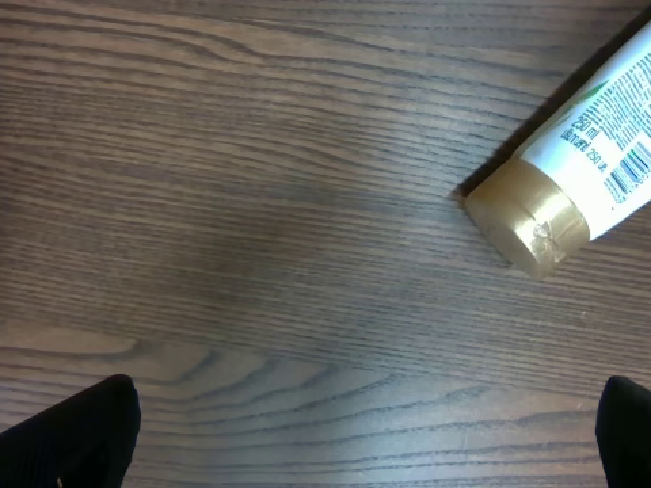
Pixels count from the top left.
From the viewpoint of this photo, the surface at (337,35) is 206 mm away.
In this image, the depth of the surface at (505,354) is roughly 221 mm.
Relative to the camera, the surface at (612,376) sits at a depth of 217 mm.
